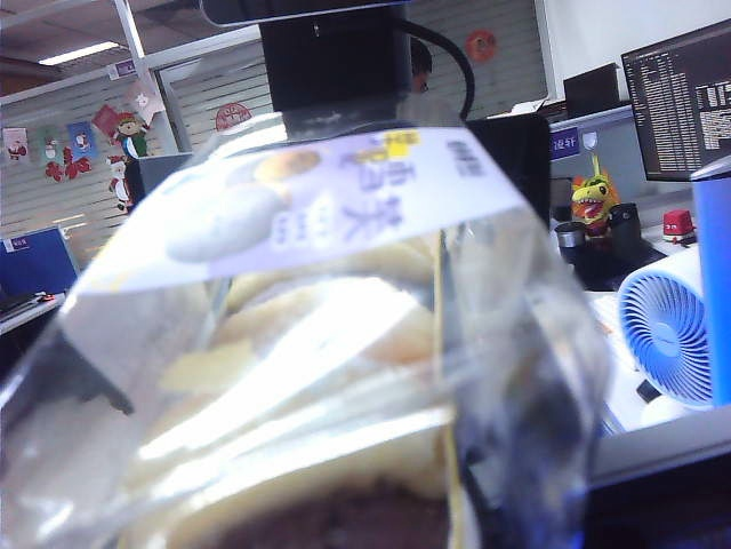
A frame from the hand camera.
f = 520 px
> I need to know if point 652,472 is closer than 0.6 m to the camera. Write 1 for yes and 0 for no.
1
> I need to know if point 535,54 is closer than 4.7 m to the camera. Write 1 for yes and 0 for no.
1
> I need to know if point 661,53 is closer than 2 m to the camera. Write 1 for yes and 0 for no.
1
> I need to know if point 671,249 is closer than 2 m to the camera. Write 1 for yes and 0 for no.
1
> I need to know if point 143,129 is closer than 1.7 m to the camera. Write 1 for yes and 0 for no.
0
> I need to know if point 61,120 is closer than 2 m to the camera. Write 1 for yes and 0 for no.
0
